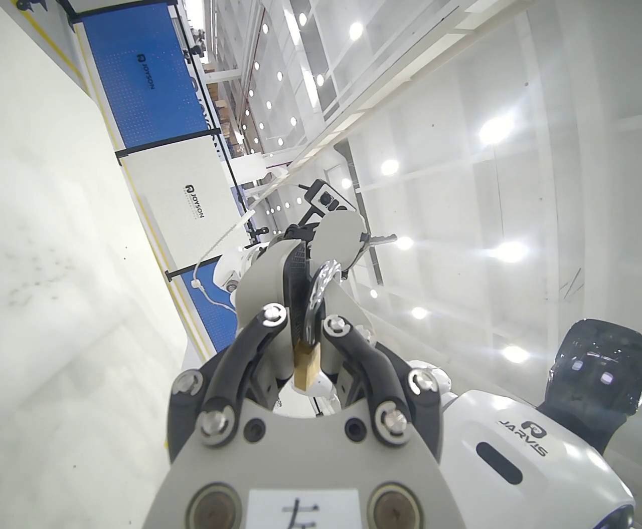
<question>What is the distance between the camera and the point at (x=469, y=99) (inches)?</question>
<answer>About 223.0in.</answer>
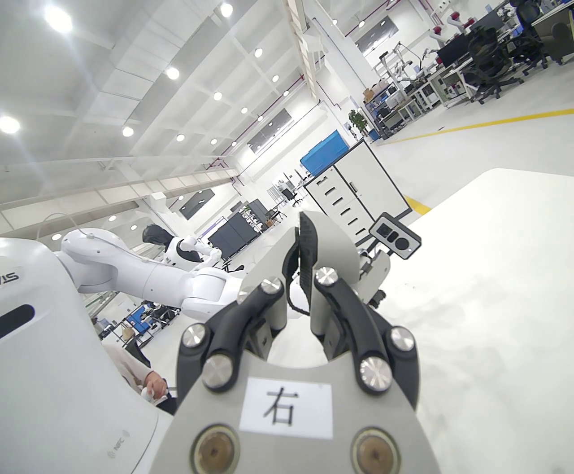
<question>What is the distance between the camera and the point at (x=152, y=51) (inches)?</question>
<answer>About 128.3in.</answer>
